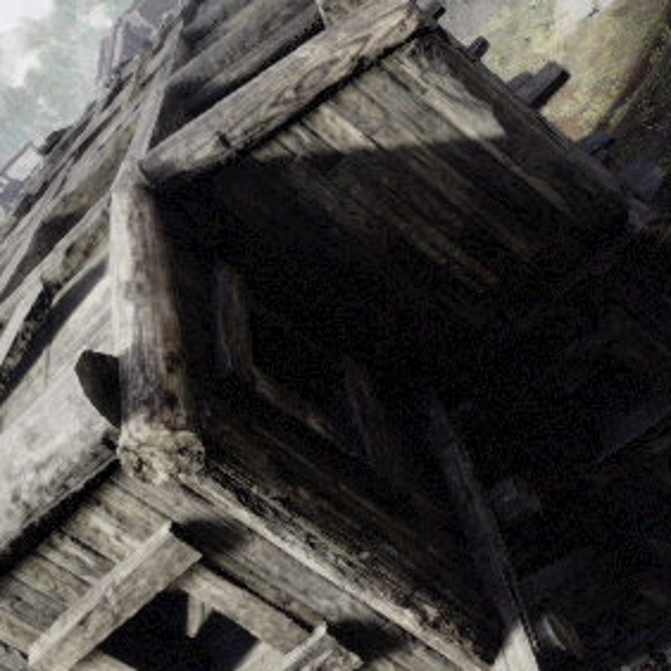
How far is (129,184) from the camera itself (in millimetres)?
5512

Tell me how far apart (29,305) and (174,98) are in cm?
286

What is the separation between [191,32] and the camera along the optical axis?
9135 mm

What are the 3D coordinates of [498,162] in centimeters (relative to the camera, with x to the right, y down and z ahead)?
(123, -134, 575)

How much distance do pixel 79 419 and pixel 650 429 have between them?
5325mm

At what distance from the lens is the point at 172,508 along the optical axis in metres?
4.26

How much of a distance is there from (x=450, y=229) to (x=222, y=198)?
181 cm

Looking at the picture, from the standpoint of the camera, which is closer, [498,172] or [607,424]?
[498,172]

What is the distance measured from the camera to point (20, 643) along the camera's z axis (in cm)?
475

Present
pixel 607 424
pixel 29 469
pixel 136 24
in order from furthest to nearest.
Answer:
pixel 136 24, pixel 607 424, pixel 29 469

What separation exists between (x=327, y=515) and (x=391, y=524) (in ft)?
2.21

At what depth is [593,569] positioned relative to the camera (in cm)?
691

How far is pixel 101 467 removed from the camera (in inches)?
158

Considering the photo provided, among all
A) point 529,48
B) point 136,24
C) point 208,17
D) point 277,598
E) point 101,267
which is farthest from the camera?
point 136,24

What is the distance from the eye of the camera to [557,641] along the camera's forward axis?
4.87 meters

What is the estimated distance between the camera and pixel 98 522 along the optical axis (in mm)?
4294

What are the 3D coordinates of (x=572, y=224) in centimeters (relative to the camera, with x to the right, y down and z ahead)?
(186, -92, 613)

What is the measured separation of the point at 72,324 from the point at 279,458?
78.7 inches

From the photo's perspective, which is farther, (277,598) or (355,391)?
(355,391)

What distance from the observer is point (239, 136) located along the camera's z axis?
5432 millimetres

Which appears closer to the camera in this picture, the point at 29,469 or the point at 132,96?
the point at 29,469

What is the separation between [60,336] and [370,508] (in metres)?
2.46

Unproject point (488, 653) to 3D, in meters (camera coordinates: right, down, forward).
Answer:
(0.88, 1.81, 4.96)
